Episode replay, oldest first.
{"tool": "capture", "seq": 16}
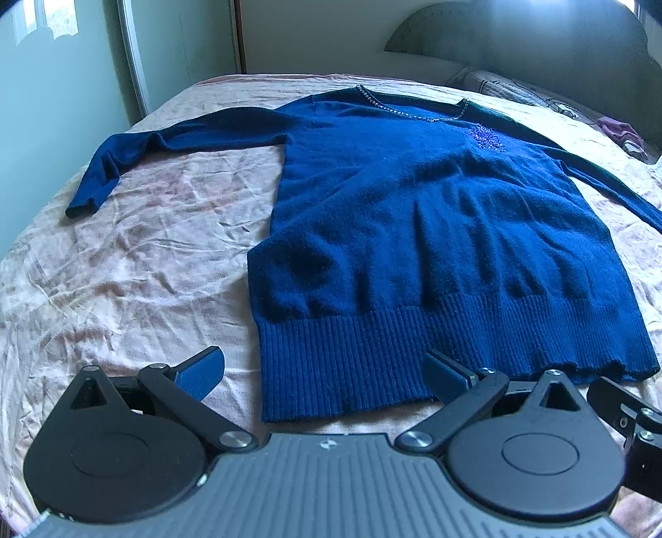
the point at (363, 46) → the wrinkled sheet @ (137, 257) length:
148.1 cm
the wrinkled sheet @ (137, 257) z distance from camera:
23.5 cm
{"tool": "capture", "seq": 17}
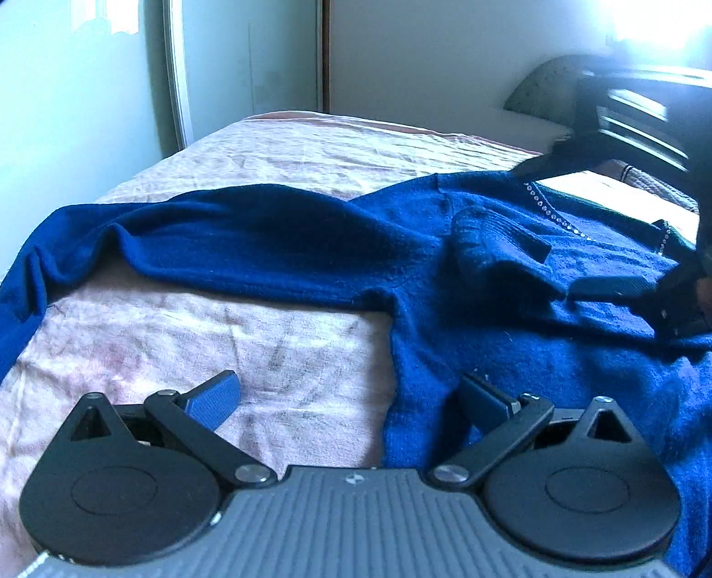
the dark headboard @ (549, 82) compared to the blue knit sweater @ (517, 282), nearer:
the blue knit sweater
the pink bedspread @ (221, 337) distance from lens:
16.3 cm
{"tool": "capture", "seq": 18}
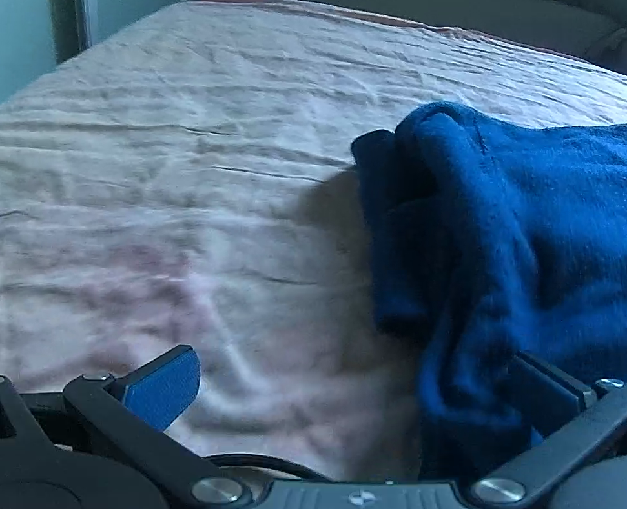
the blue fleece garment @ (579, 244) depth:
18.7 cm
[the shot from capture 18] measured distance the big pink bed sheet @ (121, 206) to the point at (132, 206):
0.7 cm
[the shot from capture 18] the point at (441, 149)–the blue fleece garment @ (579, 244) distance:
8.5 cm
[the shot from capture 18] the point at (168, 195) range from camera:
25.0 cm
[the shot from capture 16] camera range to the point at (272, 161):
33.9 cm
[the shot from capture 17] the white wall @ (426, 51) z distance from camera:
104.4 cm
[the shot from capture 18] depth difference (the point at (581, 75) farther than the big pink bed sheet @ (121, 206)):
25.4 cm
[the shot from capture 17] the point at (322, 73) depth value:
120.1 cm
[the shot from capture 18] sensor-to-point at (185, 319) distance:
18.9 cm
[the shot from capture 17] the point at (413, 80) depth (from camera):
113.9 cm
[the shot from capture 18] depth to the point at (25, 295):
18.8 cm
